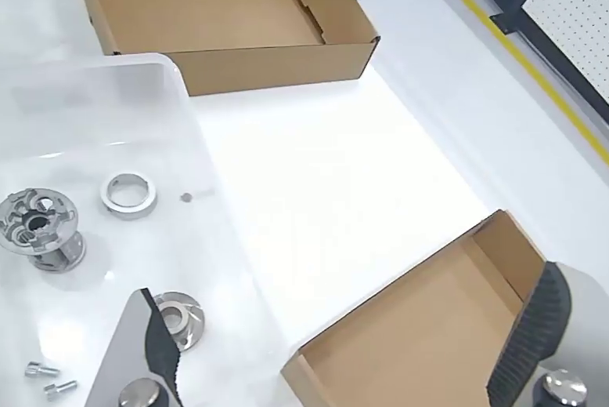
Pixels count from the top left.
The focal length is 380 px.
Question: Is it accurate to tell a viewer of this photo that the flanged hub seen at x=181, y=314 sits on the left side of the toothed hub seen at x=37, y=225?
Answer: no

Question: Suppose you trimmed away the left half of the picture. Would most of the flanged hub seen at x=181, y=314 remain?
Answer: no

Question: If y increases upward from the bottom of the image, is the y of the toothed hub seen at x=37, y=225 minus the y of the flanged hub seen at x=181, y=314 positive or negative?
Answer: positive

